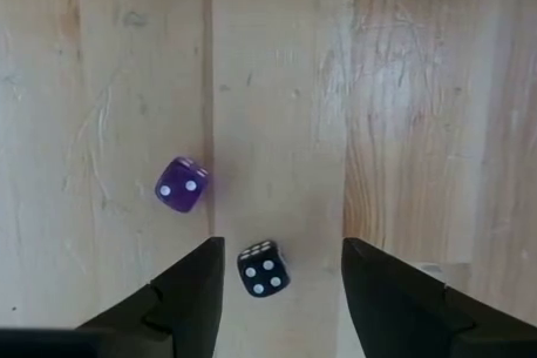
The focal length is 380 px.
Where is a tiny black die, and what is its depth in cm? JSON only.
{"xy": [263, 268], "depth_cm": 12.4}
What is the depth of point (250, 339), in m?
0.137
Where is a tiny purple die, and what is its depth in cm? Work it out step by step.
Pixel: (183, 186)
Endpoints: (168, 205), (194, 163)
Size in the image = sqrt((194 - 168)^2 + (205 - 163)^2) = 49 px
Actual size ≈ 1.5 cm
Depth = focal length * actual size / size in the image = 380 * 1.5 / 49 = 11.6 cm
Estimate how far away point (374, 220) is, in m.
0.127
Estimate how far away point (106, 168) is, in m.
0.131
